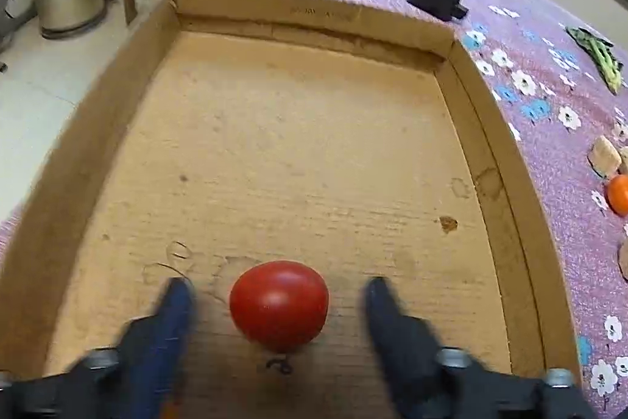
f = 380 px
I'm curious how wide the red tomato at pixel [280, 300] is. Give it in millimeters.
31 mm
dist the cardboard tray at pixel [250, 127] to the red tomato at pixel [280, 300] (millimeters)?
106 mm
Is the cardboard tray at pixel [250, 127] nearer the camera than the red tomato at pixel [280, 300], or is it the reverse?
the red tomato
